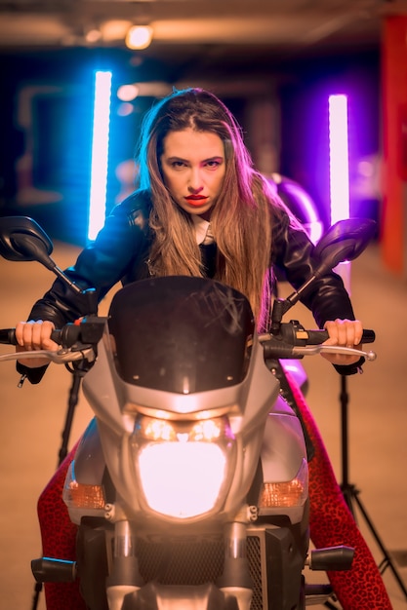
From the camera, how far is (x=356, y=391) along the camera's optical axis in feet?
35.4

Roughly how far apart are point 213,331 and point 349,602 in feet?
5.66

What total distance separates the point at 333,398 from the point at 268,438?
7439mm

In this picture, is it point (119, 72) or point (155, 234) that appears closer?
point (155, 234)

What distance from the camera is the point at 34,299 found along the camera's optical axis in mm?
17243

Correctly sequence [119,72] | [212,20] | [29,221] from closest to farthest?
[29,221] < [212,20] < [119,72]

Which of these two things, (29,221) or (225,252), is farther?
(225,252)

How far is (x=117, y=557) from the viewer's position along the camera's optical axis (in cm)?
274

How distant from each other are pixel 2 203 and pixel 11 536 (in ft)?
113

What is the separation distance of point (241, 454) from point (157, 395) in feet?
0.57

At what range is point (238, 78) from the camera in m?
40.2

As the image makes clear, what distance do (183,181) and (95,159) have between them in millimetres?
1754

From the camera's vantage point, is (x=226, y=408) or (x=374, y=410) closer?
(x=226, y=408)

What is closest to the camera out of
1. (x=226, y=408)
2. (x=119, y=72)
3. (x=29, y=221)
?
(x=226, y=408)

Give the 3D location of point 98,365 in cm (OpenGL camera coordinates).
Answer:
(-18, -10, -281)

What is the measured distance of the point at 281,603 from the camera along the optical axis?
3012 millimetres

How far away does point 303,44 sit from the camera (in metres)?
32.1

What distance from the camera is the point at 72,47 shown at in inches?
1337

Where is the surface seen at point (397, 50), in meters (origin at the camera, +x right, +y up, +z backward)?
(2.60, 3.42, -22.38)

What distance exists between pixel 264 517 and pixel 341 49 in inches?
1238

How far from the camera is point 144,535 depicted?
286cm

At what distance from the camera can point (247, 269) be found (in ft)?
13.0

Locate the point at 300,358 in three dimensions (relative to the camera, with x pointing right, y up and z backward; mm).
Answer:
(187, -103, -3240)
